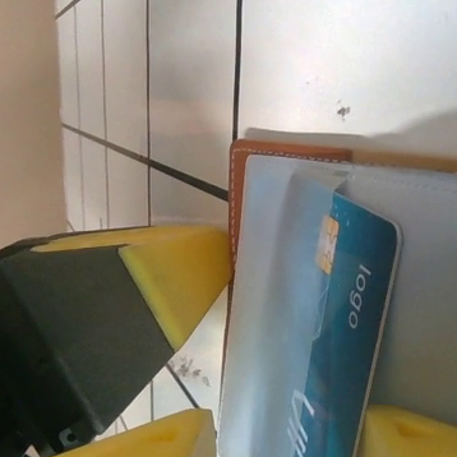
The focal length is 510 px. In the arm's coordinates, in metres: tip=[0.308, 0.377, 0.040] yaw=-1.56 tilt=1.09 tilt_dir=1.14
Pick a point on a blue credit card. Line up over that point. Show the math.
Blue credit card: at (335, 356)
Where the gripper would land: (347, 416)
Error right in the image: about -0.006 m
Error up in the image: about 0.010 m
Image right, in the arm's axes = (cos(yaw), sin(yaw)) = (cos(-1.56), sin(-1.56)) = (0.011, -1.000)
Image up, in the arm's axes = (-sin(yaw), cos(yaw)) = (1.000, 0.011)
Move = error right * image right + error up * image up = -0.006 * (0.011, -1.000) + 0.010 * (1.000, 0.011) = (0.010, 0.006) m
Target = tip + move = (0.308, 0.377) + (0.010, 0.006) = (0.318, 0.383) m
Distance to move = sqrt(0.010^2 + 0.006^2) = 0.012 m
Lined up before moving (within 0.02 m)? 0.012 < 0.02, so yes
